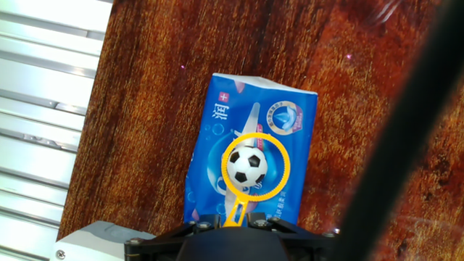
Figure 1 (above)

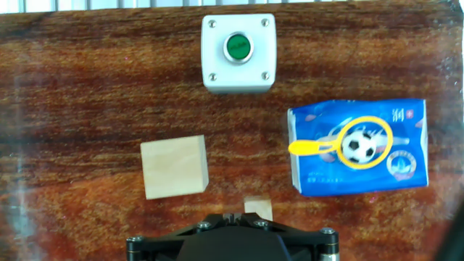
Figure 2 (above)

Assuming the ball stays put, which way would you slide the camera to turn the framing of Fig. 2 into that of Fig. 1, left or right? right
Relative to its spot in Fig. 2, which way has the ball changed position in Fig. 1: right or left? left
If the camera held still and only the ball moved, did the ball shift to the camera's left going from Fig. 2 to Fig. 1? yes
